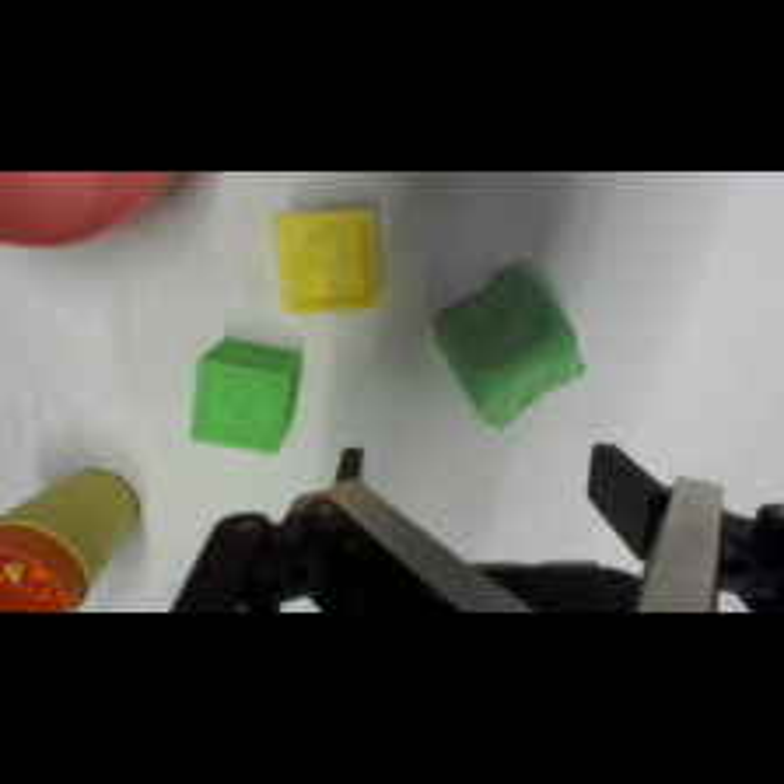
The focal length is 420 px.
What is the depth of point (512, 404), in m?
0.28
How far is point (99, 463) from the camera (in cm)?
33.1
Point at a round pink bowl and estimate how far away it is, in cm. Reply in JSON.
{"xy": [36, 208], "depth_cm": 24.8}
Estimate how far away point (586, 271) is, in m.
0.29
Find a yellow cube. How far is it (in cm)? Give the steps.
Position in the image: (327, 264)
Opposite edges: (324, 216), (330, 310)
Size in the image = √((330 − 324)² + (310 − 216)²) = 94 px
Physical size ≈ 5.1 cm
Depth = focal length × physical size ÷ size in the image = 420 × 5.1 ÷ 94 = 22.8 cm
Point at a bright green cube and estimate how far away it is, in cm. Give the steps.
Position in the image: (246, 397)
Opposite edges: (196, 387), (293, 404)
Size in the image = √((293 − 196)² + (404 − 387)²) = 98 px
Physical size ≈ 5.9 cm
Depth = focal length × physical size ÷ size in the image = 420 × 5.9 ÷ 98 = 25.3 cm
